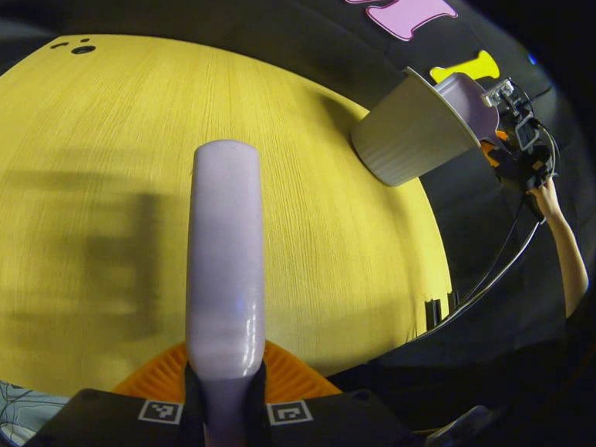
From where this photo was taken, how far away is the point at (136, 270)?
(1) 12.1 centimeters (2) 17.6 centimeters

2

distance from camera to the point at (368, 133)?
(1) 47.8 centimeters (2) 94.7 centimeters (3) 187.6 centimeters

1

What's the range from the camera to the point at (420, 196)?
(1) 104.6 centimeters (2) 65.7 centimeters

2

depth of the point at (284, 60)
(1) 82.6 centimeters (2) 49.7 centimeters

2

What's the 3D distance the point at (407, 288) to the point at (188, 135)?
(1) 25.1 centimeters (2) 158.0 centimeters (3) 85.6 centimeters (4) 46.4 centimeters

4

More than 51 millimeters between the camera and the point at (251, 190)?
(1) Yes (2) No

1

